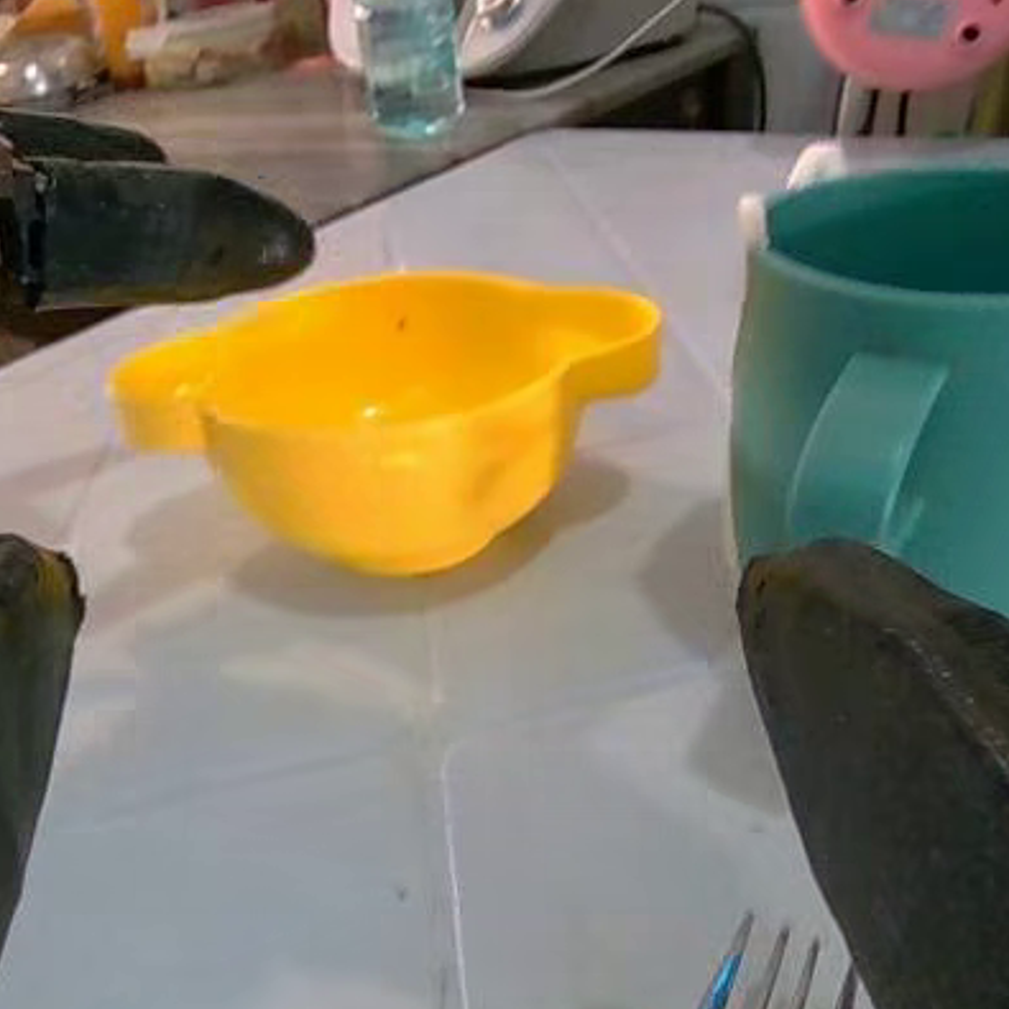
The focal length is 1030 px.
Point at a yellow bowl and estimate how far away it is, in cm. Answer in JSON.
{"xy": [361, 463], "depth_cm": 23.7}
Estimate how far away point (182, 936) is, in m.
0.194
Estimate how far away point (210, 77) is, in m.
1.110
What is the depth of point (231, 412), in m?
0.297
